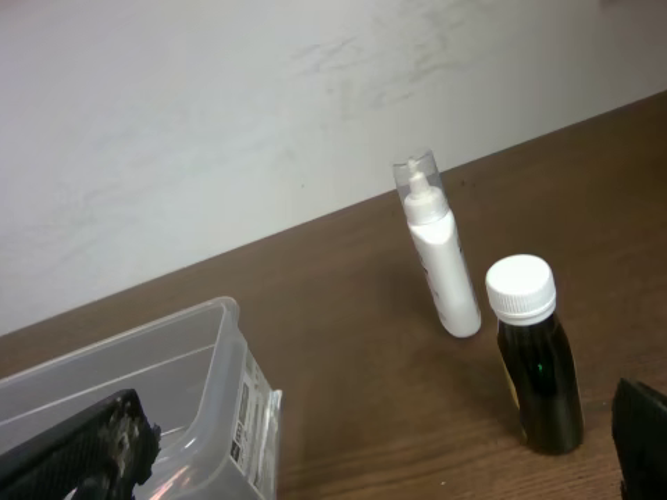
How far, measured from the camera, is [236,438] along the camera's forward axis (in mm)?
253

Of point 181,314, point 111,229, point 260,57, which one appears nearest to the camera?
point 181,314

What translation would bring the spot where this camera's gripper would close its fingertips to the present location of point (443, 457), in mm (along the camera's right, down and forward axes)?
(61, 90, 170)

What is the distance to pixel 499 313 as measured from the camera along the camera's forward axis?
0.204m

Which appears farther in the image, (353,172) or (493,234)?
(353,172)

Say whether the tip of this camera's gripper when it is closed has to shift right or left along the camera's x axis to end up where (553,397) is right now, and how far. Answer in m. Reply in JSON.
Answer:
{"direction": "right", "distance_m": 0.103}

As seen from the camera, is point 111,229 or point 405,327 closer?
point 405,327

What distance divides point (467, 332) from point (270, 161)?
1.212 ft

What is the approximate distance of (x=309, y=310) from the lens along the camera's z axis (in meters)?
0.453

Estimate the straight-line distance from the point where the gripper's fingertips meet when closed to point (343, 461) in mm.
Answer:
222

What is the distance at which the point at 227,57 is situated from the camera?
53.7cm

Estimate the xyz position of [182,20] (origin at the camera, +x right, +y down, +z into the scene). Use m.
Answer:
(-0.170, -0.261, 0.518)

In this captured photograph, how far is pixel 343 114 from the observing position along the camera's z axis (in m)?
0.570

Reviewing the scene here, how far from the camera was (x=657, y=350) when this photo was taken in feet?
0.869

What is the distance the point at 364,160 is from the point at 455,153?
0.399ft

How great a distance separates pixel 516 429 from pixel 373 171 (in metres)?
0.410

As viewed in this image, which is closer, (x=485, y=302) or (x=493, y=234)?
(x=485, y=302)

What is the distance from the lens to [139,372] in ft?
1.148

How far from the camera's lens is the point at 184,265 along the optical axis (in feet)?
2.216

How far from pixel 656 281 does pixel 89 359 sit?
417 mm

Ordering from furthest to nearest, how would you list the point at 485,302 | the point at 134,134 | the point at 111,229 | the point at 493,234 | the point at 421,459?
the point at 111,229
the point at 134,134
the point at 493,234
the point at 485,302
the point at 421,459

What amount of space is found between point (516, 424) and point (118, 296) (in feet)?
1.953

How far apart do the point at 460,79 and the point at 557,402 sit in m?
0.443

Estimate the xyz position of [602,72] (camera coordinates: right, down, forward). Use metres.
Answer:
(0.340, -0.224, 0.545)

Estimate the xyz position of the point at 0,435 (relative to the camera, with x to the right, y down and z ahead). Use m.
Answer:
(-0.258, 0.144, 0.364)

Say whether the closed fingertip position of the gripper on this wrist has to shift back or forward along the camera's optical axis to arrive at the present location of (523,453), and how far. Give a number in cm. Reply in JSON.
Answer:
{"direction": "forward", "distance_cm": 15.3}

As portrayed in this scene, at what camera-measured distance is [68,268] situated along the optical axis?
2.212 feet
